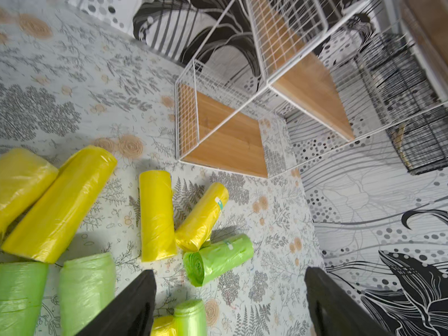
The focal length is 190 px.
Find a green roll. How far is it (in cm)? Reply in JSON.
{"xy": [207, 263], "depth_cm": 31.6}
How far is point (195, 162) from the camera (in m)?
0.417
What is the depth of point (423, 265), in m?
0.533
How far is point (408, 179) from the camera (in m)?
0.575
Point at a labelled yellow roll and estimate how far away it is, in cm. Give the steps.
Location: (159, 247)
Endpoints: (141, 216), (173, 215)
Apparent span = sqrt((173 - 141)^2 + (216 - 215)^2) = 32 px
Physical span ≈ 4.8 cm
Distance from the camera = focal length * physical span / apparent span = 190 * 4.8 / 32 = 28.5 cm
